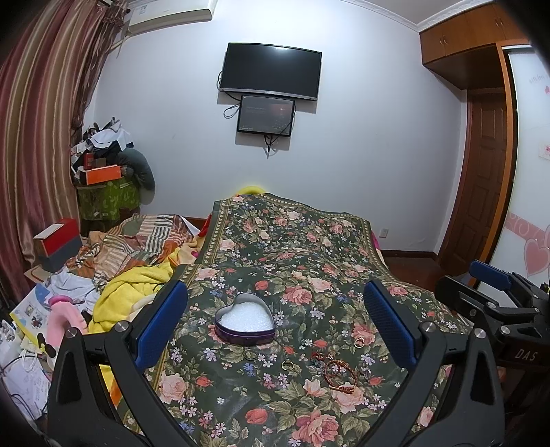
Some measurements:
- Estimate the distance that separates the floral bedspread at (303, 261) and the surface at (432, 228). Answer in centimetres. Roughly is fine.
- Straight line: 207 centimetres.
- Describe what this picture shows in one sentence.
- A black gripper with blue-padded fingers hovers over a bed with a dark floral cover holding a few small items, in a bedroom with screens on the wall, a long curtain and clutter on the left.
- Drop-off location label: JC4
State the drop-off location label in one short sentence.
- The drop-off location label is JC4.
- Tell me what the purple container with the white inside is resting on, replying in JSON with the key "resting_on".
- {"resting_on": "floral bedspread"}
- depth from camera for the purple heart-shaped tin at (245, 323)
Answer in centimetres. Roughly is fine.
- Its depth is about 31 centimetres.
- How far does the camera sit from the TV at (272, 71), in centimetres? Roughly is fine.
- It's roughly 125 centimetres from the lens.
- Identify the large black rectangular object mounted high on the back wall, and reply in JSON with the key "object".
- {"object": "television"}
